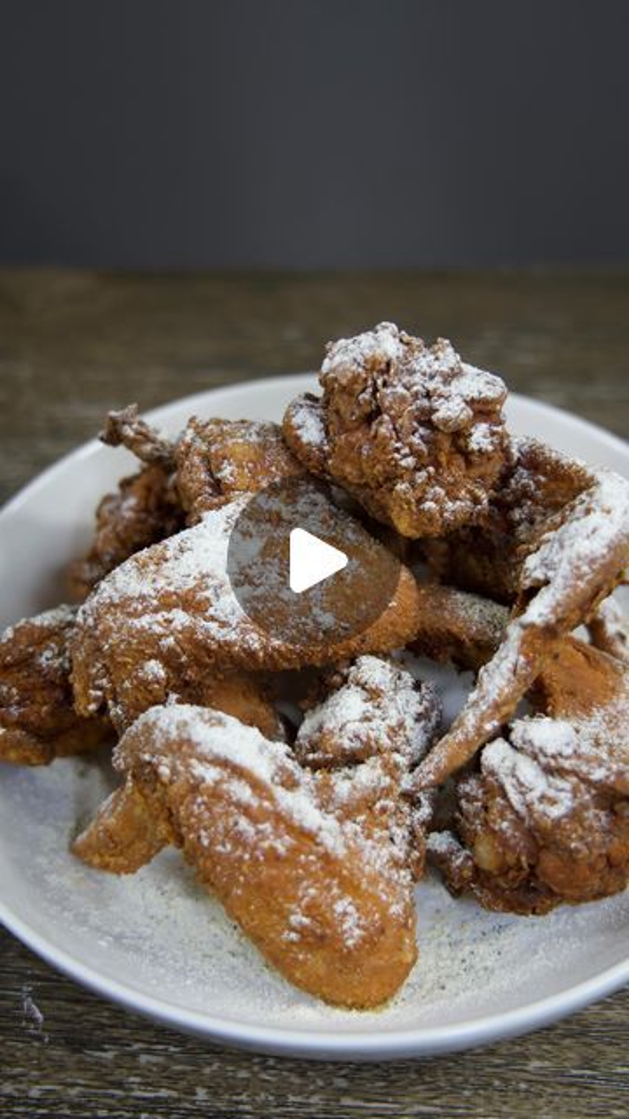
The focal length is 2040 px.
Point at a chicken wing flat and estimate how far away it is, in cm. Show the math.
Position in the image: (283, 836)
Edges: (126, 735), (413, 917)
Size in pixels = √((413 - 126)² + (917 - 735)²) = 340 px
Real size ≈ 8.5 cm
Distance = focal length × real size / size in pixels = 2040 × 8.5 / 340 = 51.0 cm
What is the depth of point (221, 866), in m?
0.507
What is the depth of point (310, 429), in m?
0.565
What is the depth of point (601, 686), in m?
0.544
